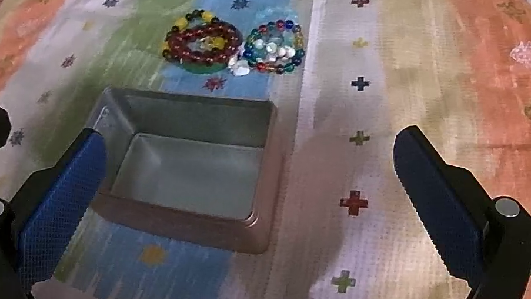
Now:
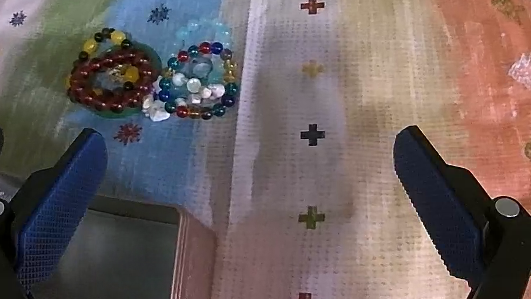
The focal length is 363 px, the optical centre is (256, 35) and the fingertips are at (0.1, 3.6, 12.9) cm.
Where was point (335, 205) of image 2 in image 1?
[377, 130]
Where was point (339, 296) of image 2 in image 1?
[381, 195]
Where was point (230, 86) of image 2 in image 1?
[299, 50]
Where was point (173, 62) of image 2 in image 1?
[255, 32]
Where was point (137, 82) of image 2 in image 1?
[224, 47]
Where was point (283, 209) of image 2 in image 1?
[337, 133]
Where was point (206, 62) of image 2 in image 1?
[278, 36]
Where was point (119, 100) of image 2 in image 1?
[210, 57]
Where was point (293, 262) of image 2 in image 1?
[346, 170]
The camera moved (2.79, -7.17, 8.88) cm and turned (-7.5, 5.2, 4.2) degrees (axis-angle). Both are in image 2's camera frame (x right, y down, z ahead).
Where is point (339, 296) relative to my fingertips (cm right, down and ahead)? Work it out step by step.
Match in image 1: (381, 195)
Lens distortion: too large to triangulate
Estimated depth ≈ 16.5 cm
Right of the camera ≈ 4.8 cm
Down from the camera ≈ 15.0 cm
Offset = (right, down, depth) - fingertips = (4.8, 15.0, 16.5) - (0.1, 3.6, 12.9) = (4.7, 11.4, 3.6) cm
Between the fingers? no
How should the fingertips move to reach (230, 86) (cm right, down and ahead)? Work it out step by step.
Match in image 1: (299, 50)
Lens distortion: small
With the camera's turn undone = (299, 50) rotated by (7.5, -5.2, -4.2) degrees = (265, 0)
Shift in y = 0 - 86 = -86 px
Pixels from centre = 0 - 35 = -35 px
Depth = (focal length · move down - pixels from centre · move ahead) / shift = (363 · (-7.17) - (-35) · 8.88) / (-86) = (-2602.71 - (-310.8)) / (-86) = -2291.91 / (-86) = 26.7 cm
Right of the camera = (x - centre x) · depth / focal length = (230 - 256) · 26.7 / 363 = -1.9 cm
Down from the camera = (y - centre y) · depth / focal length = (86 - 35) · 26.7 / 363 = 3.8 cm
Offset = (right, down, depth) - fingertips = (-1.9, 3.8, 26.7) - (0.1, 3.6, 12.9) = (-2.0, 0.2, 13.8) cm
Between the fingers? no
